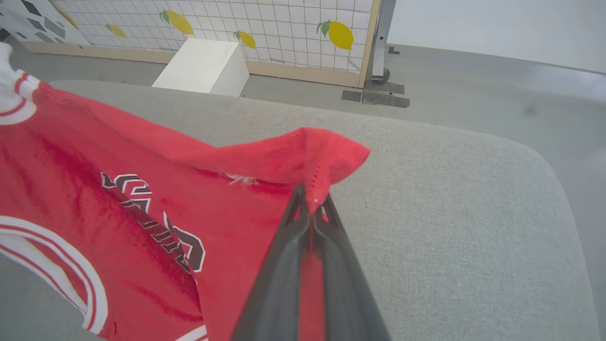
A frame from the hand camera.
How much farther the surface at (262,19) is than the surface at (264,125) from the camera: 37.0 centimeters.
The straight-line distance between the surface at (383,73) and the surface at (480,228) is 69.9 centimeters.
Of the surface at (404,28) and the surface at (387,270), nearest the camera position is the surface at (387,270).
